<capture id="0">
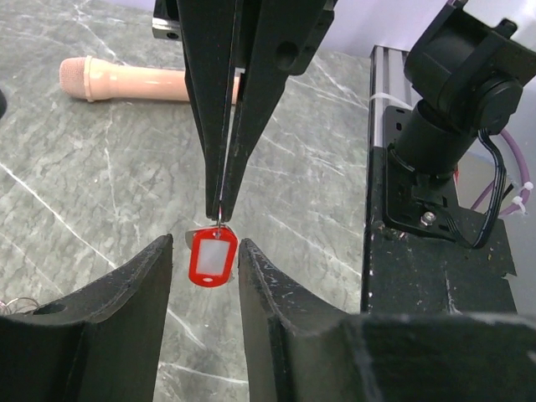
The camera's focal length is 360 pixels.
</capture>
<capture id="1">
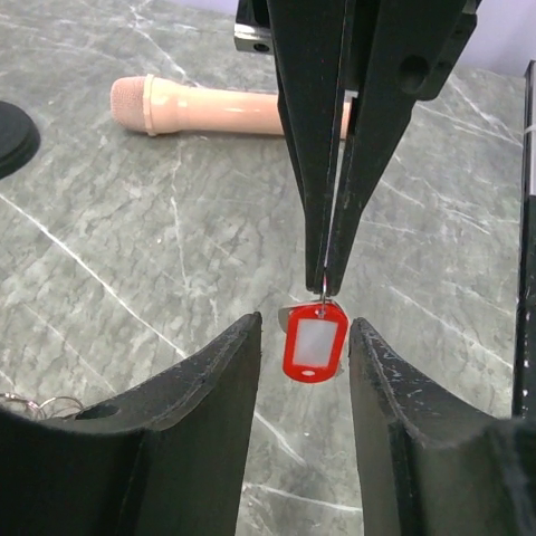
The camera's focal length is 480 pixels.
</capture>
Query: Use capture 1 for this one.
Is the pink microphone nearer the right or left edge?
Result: left
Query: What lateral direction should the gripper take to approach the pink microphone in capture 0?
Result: left
